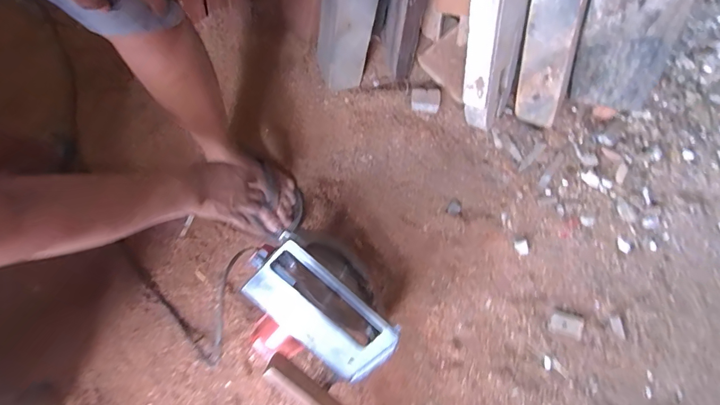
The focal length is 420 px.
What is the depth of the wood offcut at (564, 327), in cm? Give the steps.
Endpoints: (549, 318), (582, 330)
True size ~ 6.6 cm
Apparent size = sqrt((582 - 549)**2 + (330 - 318)**2) = 35 px
Depth = focal length * true size / apparent size = 420 * 6.6 / 35 = 79.2 cm
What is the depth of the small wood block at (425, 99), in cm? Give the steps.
Endpoints: (410, 100), (441, 100)
True size ~ 6.6 cm
Apparent size = 441 - 410 = 31 px
Depth = focal length * true size / apparent size = 420 * 6.6 / 31 = 89.4 cm
